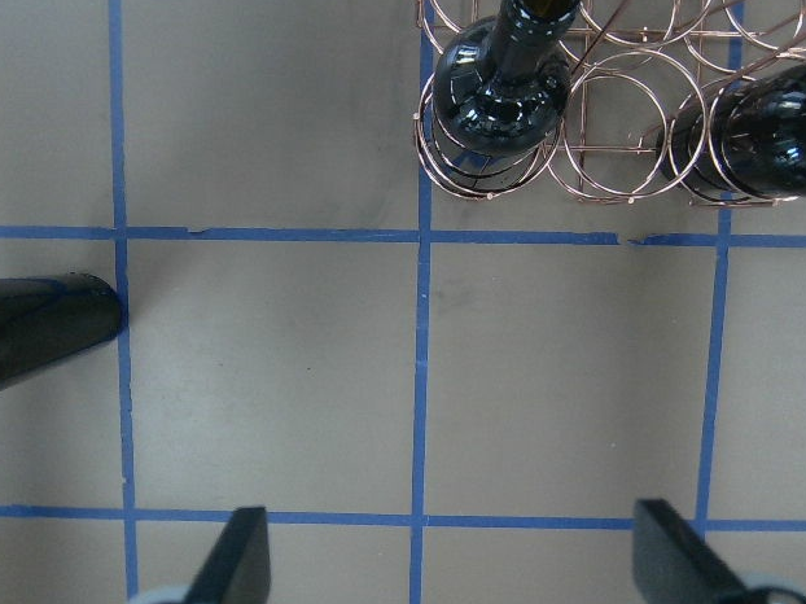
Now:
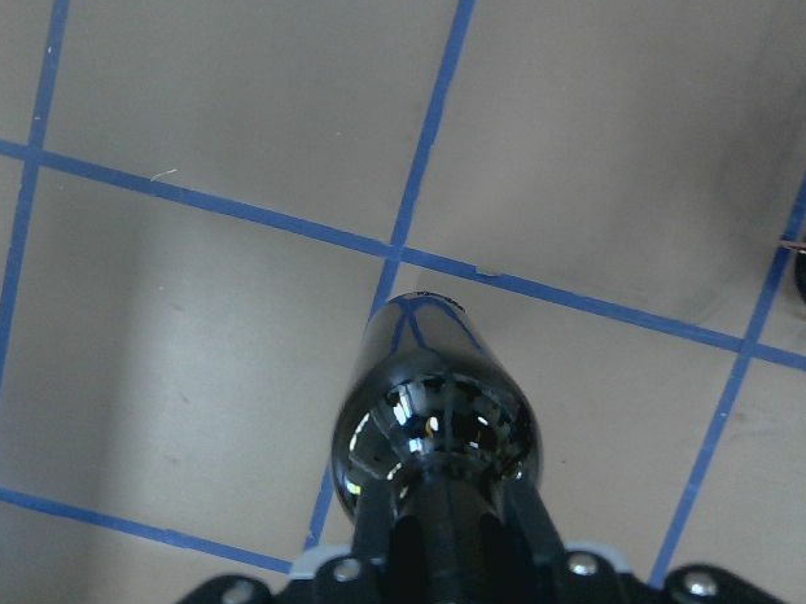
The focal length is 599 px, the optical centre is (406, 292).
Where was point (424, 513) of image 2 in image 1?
moved
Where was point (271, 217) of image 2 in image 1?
[20, 232]
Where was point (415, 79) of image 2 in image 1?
[95, 97]
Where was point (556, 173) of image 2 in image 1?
[225, 138]
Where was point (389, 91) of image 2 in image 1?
[79, 111]
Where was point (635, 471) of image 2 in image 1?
[369, 361]
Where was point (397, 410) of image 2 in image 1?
out of view
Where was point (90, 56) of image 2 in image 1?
out of view
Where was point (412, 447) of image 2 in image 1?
out of view
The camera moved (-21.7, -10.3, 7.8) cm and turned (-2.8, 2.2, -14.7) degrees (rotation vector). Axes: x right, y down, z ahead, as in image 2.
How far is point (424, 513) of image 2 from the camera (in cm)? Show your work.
Match in image 1: it moved, so can't triangulate
Depth by eye ≈ 14.6 cm
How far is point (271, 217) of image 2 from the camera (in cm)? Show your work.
Match in image 1: (20, 232)
Lens distortion: small
Corrected for the turn = (20, 232) rotated by (2.8, -2.2, 14.7) degrees = (16, 98)
Parallax in x = 16 - 271 = -255 px
Pixels from centre = 16 - 406 = -390 px
Depth = (focal length · move right - pixels from centre · move ahead) / parallax = (599 · (-21.7) - (-390) · 7.8) / (-255) = (-12998.3 - (-3042)) / (-255) = -9956.3 / (-255) = 39.0 cm
